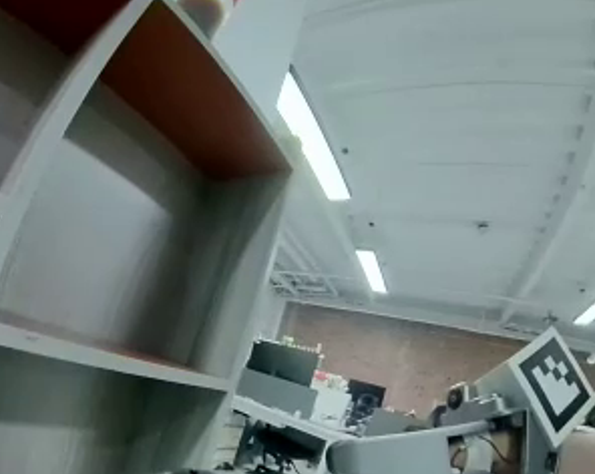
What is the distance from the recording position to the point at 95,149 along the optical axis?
0.933ft

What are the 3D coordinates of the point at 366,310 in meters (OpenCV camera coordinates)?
(1.159, 1.147, 5.047)

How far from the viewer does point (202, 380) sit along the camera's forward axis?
24.8 centimetres

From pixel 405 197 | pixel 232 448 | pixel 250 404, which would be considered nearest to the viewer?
pixel 250 404

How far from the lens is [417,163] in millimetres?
2667

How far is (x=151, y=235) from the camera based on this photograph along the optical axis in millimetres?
351

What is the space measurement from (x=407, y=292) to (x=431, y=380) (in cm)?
138.0

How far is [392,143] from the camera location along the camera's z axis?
2541mm

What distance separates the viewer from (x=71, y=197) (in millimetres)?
256

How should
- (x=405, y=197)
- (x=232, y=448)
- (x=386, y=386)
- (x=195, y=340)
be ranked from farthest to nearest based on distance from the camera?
(x=386, y=386)
(x=405, y=197)
(x=232, y=448)
(x=195, y=340)

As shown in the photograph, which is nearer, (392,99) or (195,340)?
(195,340)

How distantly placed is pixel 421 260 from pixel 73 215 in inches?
163.81

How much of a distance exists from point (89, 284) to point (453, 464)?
355 millimetres

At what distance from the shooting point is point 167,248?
37.3 centimetres

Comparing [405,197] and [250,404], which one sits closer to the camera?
[250,404]

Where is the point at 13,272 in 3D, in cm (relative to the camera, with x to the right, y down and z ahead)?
(-24.8, 1.6, 19.4)

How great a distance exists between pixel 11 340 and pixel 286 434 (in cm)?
274.6

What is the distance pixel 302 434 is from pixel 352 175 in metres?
2.358

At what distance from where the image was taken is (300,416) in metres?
2.111

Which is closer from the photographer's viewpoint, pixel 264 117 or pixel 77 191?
pixel 77 191

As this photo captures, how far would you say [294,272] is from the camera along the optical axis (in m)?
4.804

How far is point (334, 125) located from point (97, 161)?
241.4 centimetres

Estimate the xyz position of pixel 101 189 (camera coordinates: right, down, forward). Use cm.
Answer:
(-20.4, -6.2, 28.9)
